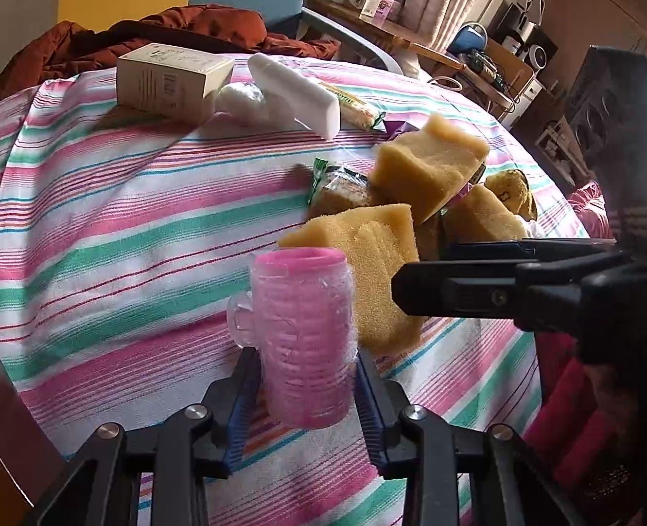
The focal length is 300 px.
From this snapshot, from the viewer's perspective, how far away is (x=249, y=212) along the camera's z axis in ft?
0.599

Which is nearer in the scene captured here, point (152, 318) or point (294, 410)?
point (294, 410)

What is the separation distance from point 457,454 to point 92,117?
1.073 ft

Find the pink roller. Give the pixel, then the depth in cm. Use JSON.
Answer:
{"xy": [304, 334], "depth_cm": 8.9}

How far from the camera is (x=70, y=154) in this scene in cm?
15.8

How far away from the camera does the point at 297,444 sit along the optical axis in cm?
11.6

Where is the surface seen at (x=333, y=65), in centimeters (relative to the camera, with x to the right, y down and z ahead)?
(2.1, -31.3, 40.0)

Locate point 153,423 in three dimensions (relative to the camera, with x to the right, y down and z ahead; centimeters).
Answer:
(-7.2, 6.9, 10.0)

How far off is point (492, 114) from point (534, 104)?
71.7 cm

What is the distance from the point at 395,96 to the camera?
40.9cm

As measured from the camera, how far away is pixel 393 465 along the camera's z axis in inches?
2.46

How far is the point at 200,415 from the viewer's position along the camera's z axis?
7.0 centimetres

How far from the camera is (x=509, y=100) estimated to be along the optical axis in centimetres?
133.3

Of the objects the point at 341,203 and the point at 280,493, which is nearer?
the point at 280,493

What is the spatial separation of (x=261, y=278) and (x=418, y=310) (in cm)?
5.7

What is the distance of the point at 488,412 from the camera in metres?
0.157

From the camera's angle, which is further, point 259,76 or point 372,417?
point 259,76

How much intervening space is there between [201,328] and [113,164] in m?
0.141
